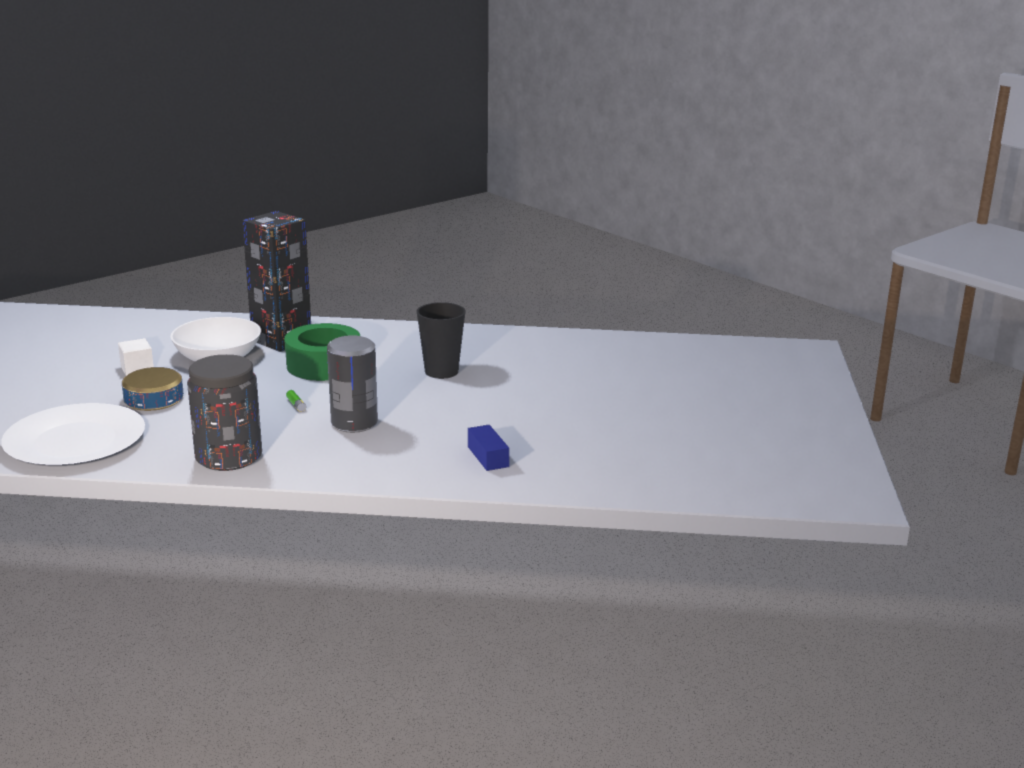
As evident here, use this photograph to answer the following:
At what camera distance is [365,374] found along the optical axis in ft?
5.619

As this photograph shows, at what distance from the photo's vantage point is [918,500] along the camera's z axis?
290.4cm

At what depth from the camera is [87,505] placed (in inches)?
111.42

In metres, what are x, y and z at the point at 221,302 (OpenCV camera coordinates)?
(-0.924, -0.259, 4.003)

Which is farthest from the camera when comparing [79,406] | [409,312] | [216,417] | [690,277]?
[690,277]

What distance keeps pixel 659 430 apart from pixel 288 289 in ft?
2.078

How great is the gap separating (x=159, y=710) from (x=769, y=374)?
1.194 m

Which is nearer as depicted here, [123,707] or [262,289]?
[262,289]

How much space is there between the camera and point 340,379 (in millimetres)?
1710

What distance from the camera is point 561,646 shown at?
2.376 metres

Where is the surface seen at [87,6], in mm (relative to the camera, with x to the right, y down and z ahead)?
(-1308, -1163, 3877)

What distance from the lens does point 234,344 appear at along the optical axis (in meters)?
2.009

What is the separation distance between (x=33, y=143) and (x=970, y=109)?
2.789 m

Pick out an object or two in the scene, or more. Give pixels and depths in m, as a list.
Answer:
- block [488, 447]: 1.648 m
- cup [441, 338]: 1.880 m

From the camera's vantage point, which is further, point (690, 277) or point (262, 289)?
point (690, 277)

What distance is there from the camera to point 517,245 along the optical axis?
15.000ft

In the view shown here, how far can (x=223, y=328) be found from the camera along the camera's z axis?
202.2cm

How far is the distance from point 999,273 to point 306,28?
2.557m
